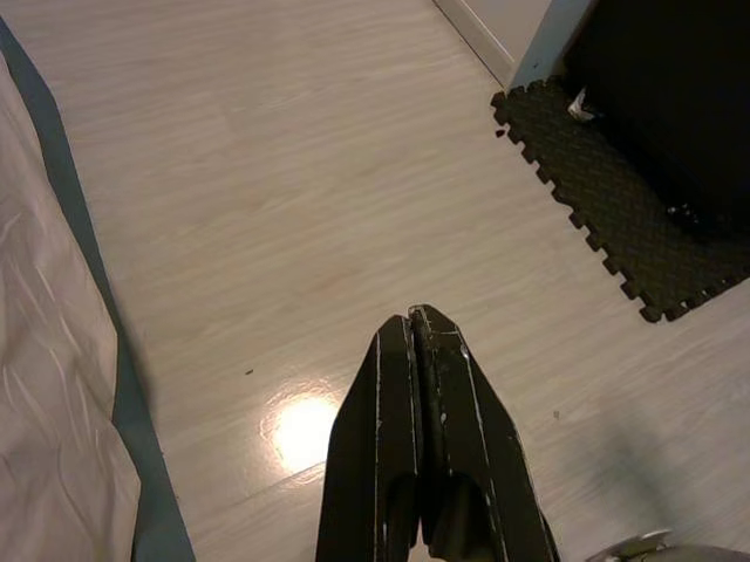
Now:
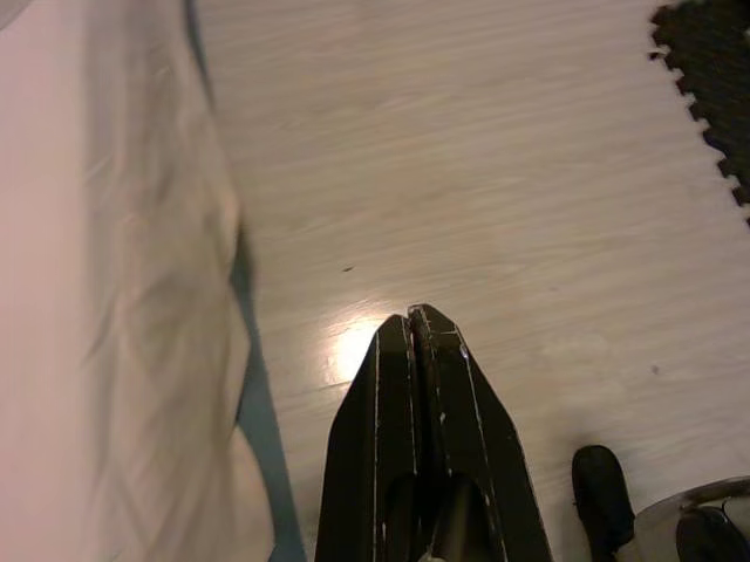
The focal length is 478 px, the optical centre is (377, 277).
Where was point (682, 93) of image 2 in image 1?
[528, 161]
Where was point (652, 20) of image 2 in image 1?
[490, 104]
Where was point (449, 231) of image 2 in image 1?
[345, 316]
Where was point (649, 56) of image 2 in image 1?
[495, 134]
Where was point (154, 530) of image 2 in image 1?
out of view
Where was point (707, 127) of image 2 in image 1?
[553, 187]
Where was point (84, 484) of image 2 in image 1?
out of view
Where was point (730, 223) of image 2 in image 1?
[591, 267]
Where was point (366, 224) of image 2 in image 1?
[263, 322]
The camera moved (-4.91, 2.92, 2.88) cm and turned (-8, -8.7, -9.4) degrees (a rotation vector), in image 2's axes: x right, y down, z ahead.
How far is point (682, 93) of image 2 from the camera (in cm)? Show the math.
In image 1: (528, 161)
Lens distortion: small
Corrected for the turn = (528, 161) rotated by (8, 8.7, 9.4) degrees = (646, 113)
Parallax in x = 646 − 682 = -36 px
Pixels from centre = 646 − 377 = 269 px
Depth = (focal length × move right − pixels from centre × move ahead) ÷ parallax = (478 × (-4.91) − 269 × 2.88) ÷ (-36) = (-2346.98 − 774.72) ÷ (-36) = -3121.7 ÷ (-36) = 86.7 cm
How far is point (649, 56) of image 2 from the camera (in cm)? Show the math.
In image 1: (495, 134)
Lens distortion: small
Corrected for the turn = (495, 134) rotated by (8, 8.7, 9.4) degrees = (615, 78)
Parallax in x = 615 − 649 = -34 px
Pixels from centre = 615 − 377 = 238 px
Depth = (focal length × move right − pixels from centre × move ahead) ÷ parallax = (478 × (-4.91) − 238 × 2.88) ÷ (-34) = (-2346.98 − 685.44) ÷ (-34) = -3032.42 ÷ (-34) = 89.2 cm
